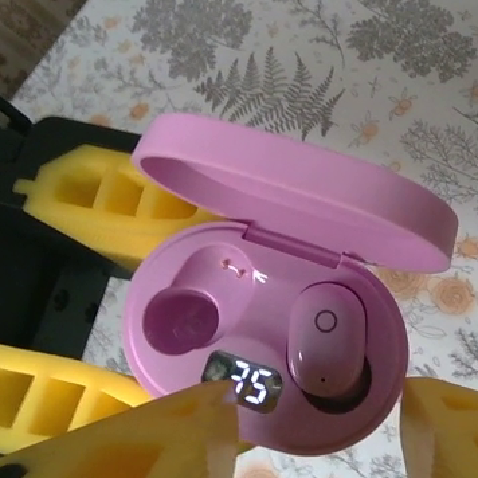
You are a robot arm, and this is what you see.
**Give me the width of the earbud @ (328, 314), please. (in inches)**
0.6

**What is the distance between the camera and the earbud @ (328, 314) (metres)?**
0.101

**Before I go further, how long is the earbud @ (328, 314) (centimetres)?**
2.2

